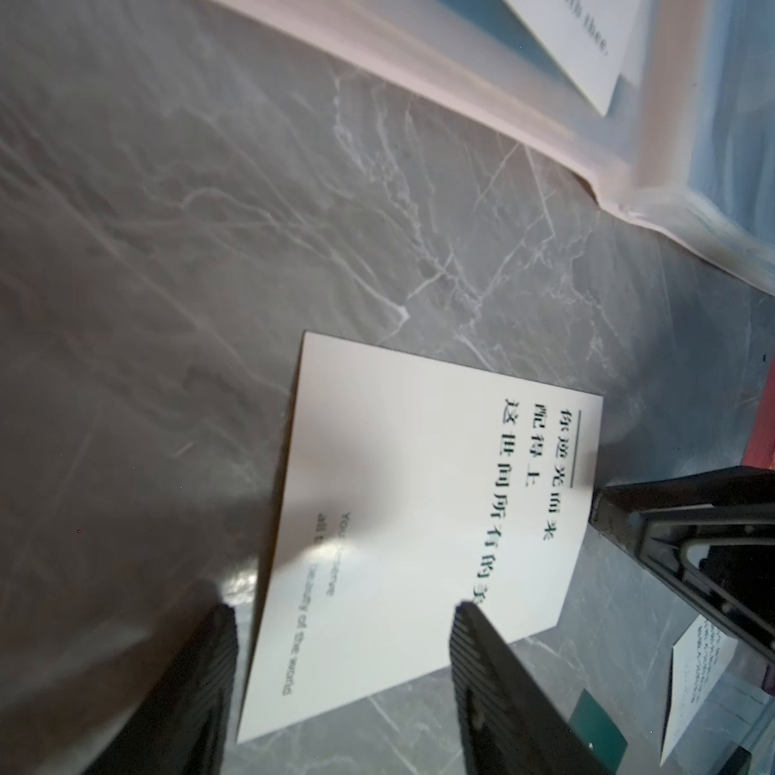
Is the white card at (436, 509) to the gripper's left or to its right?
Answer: Right
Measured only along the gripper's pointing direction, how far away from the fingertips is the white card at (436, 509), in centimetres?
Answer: 3.9cm
